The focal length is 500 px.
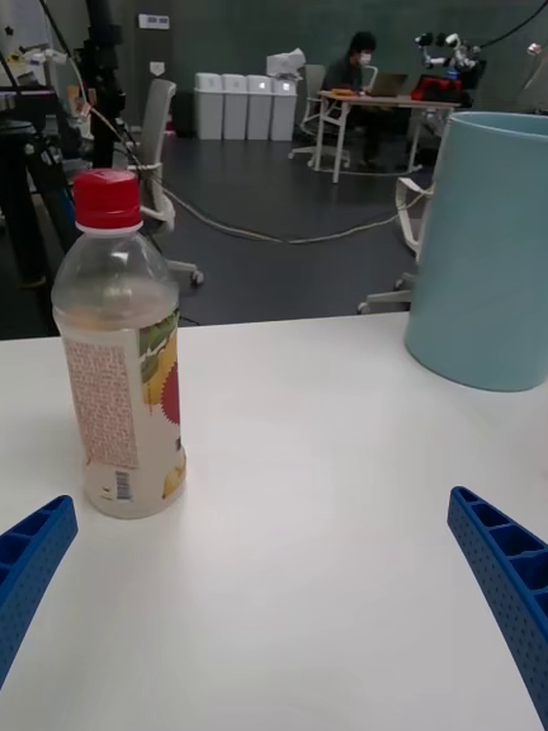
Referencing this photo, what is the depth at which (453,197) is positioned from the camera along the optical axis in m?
0.420

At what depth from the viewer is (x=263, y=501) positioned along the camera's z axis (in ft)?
1.109

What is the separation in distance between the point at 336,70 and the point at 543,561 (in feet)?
18.094

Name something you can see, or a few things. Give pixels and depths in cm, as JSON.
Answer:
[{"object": "bottle", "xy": [119, 352], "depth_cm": 25.5}]

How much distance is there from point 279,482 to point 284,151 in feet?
21.386

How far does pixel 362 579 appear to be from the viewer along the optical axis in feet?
0.954

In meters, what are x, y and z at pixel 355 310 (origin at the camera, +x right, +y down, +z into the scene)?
(0.413, -0.279, 2.526)

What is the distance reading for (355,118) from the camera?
201.97 inches

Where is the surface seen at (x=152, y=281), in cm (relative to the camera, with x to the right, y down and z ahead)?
(-6.2, -4.3, 25.1)

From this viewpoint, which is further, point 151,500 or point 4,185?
point 4,185

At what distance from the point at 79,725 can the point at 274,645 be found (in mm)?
96

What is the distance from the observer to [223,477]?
356mm

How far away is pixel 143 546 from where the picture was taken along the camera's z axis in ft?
0.994

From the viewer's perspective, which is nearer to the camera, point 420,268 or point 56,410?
point 56,410

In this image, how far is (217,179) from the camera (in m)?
4.857

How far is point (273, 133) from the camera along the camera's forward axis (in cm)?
637.7

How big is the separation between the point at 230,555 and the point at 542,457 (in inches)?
10.22

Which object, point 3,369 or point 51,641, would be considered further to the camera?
point 3,369
